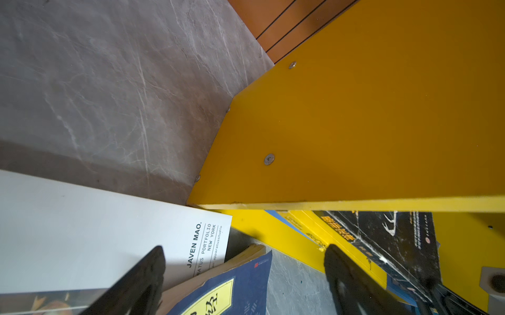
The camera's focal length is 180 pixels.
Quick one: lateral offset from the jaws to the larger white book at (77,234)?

5.2 in left

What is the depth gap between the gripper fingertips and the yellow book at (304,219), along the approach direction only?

1.5 in

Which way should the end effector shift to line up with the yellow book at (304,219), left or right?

right

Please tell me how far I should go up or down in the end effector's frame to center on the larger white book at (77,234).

1.1 in down

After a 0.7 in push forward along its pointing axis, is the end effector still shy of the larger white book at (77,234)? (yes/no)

yes

